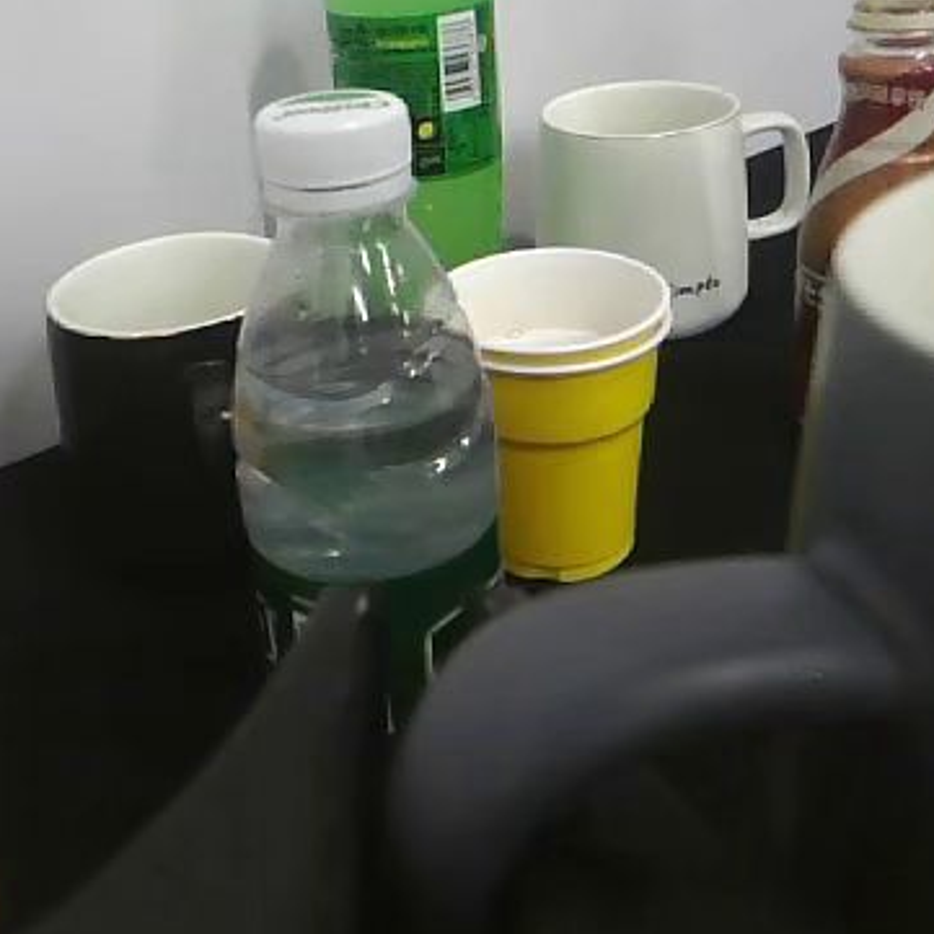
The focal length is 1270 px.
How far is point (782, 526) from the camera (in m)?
0.394
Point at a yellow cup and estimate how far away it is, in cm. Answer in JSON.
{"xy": [573, 324], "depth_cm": 40.3}
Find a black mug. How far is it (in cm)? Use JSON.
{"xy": [164, 407], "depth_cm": 36.9}
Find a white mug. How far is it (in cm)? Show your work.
Location: (640, 156)
Endpoints: (552, 103), (750, 239)
Span in pixels = sqrt((750 - 552)**2 + (239 - 103)**2) = 240 px
Real span ~ 10.1 cm
Distance = focal length * real span / span in pixels = 1270 * 10.1 / 240 = 53.4 cm
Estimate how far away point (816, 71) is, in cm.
73.1
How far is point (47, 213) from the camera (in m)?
0.461
